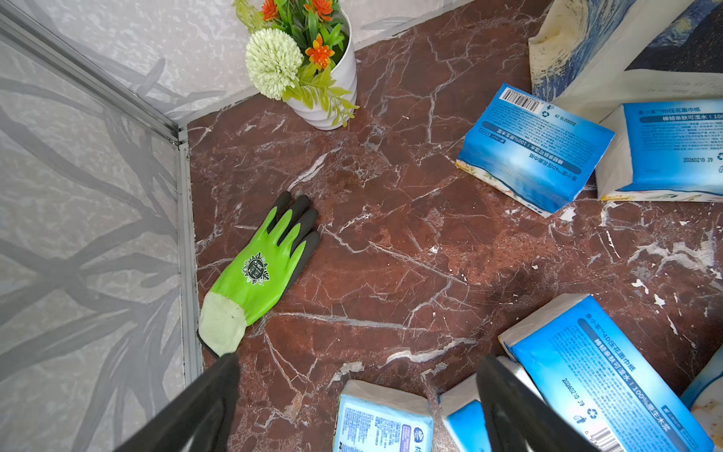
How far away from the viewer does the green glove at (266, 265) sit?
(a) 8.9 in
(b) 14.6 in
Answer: b
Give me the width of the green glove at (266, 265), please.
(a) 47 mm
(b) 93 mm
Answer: b
